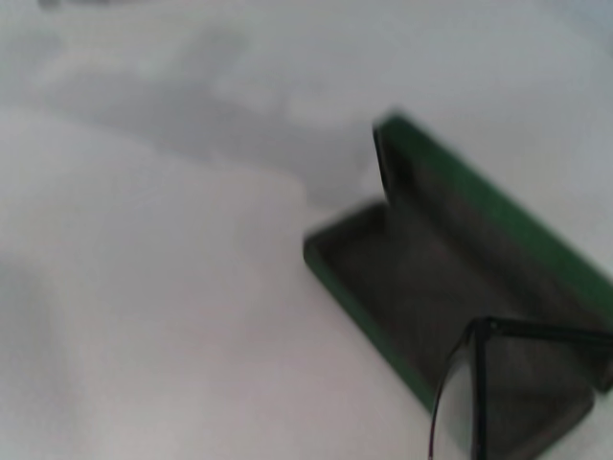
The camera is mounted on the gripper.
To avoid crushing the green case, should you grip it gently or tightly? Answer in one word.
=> Gently
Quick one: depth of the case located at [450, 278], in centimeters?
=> I'd estimate 29.6 cm.
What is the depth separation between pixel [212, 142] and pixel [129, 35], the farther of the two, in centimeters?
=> 6.2 cm.
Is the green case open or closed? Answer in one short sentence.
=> The green case is open.
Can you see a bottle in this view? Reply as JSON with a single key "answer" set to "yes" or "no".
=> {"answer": "no"}
